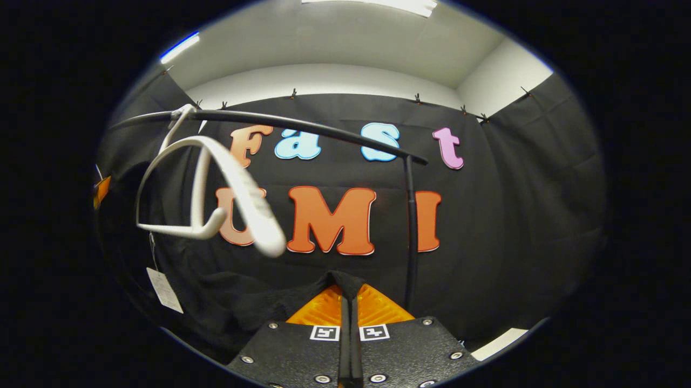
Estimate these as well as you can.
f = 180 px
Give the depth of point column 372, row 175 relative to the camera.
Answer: I'd say 78.0 centimetres.
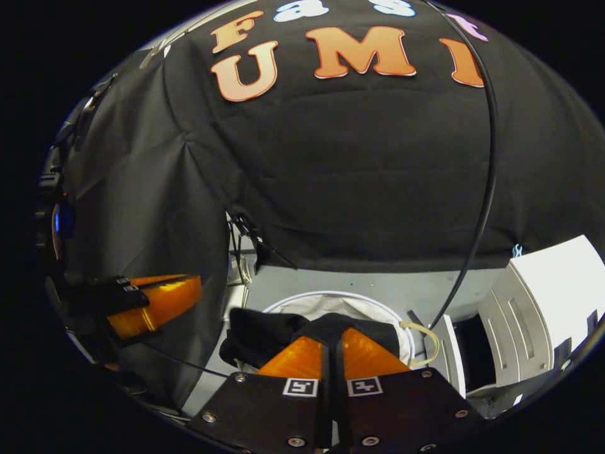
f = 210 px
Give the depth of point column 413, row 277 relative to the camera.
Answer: I'd say 105.4 centimetres.
